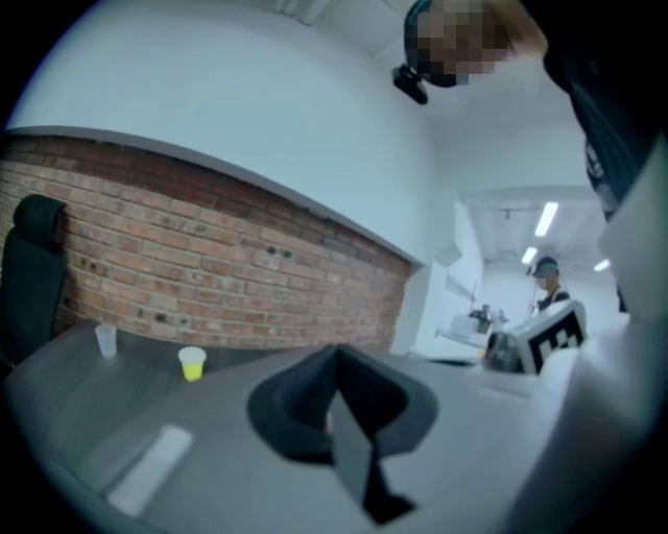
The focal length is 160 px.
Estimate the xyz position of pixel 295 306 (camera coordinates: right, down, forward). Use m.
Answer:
(-0.175, 0.175, 0.689)

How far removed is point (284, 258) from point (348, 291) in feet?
1.316

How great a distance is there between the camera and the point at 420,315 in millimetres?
1101

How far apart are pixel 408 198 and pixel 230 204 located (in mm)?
1010

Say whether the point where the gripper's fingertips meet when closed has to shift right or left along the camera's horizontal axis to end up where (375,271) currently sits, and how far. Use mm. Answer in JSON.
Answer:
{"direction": "right", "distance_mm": 251}

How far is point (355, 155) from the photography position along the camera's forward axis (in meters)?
0.658

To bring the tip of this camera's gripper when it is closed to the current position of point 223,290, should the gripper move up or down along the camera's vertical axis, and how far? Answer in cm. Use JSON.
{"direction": "down", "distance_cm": 3.2}

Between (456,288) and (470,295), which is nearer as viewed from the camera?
(456,288)

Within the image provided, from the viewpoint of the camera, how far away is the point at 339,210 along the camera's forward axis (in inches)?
24.72

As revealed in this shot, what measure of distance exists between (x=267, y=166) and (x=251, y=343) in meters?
0.678

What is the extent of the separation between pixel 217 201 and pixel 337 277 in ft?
2.069

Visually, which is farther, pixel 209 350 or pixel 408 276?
pixel 408 276

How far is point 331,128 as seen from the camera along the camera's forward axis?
1.864ft

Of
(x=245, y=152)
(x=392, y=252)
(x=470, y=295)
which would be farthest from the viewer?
(x=470, y=295)

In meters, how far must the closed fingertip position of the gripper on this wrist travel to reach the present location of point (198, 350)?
0.501

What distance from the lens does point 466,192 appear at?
104.3 centimetres

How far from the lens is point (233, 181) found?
1.613 feet

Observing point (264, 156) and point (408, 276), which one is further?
point (408, 276)

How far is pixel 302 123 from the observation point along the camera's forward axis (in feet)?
1.613

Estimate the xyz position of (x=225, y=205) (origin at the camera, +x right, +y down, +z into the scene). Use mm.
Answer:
(-398, -226, 491)

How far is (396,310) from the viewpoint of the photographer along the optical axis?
1.186m

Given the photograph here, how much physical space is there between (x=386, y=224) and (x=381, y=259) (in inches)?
10.62

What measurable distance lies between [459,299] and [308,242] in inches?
122.27

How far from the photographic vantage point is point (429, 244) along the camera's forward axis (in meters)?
1.142

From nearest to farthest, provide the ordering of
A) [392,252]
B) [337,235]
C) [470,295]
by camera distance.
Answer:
[337,235], [392,252], [470,295]

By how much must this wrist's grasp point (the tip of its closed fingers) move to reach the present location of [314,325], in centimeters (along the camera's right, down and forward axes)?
(-10.7, 23.9, 64.4)

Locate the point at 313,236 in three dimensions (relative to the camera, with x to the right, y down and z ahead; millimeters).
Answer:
(-97, -144, 716)
